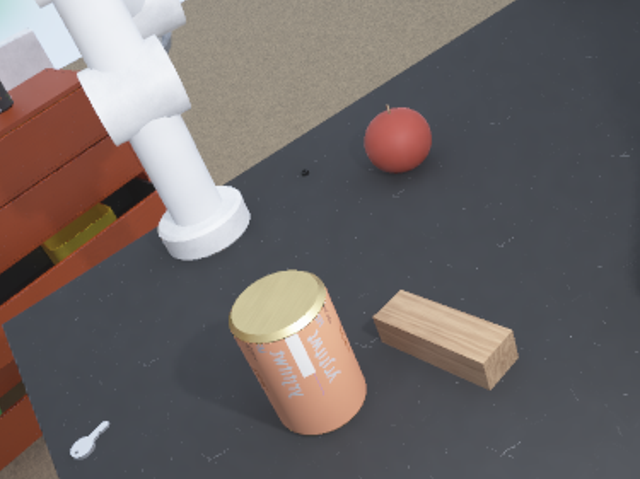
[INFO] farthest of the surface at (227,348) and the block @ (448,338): surface at (227,348)
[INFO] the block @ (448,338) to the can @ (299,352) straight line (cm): 12
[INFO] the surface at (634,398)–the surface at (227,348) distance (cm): 34
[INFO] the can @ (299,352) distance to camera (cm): 46
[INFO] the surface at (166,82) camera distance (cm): 68
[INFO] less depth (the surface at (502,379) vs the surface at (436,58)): surface at (502,379)
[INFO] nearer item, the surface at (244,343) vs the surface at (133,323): surface at (244,343)
